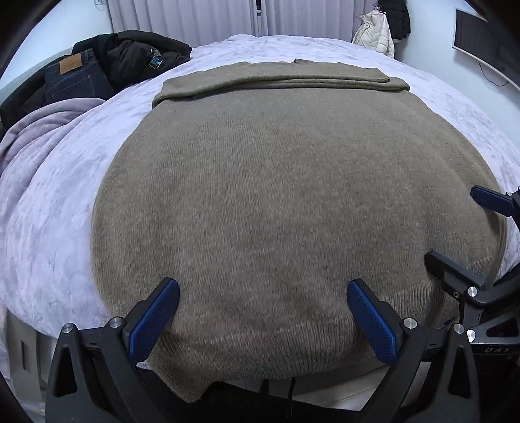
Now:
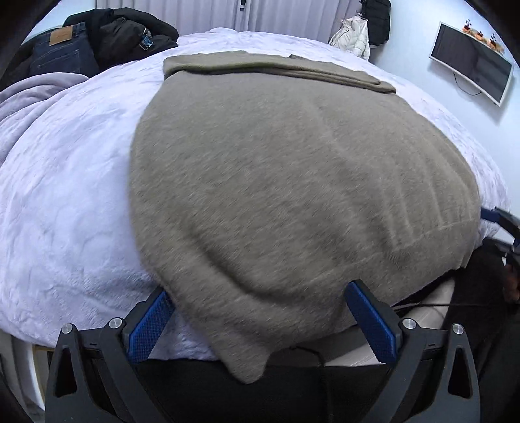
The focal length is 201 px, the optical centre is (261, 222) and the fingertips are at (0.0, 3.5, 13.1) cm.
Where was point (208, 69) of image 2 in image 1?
[190, 94]
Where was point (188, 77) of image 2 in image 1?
[171, 106]
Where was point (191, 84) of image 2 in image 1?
[173, 113]
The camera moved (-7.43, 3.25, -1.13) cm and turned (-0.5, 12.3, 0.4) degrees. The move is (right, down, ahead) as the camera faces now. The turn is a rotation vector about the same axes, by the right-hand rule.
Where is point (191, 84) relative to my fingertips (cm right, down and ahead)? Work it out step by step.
Same point in image 1: (173, 113)
Lens distortion: too large to triangulate
Depth ≈ 16.5 cm
Right of the camera ≈ -7.3 cm
Down from the camera ≈ -14.5 cm
From the fingertips = (right, down, depth) - fingertips = (-7.3, -14.5, 16.5) - (0.0, 3.5, 13.1) = (-7.3, -18.0, 3.4) cm
Between the fingers? no
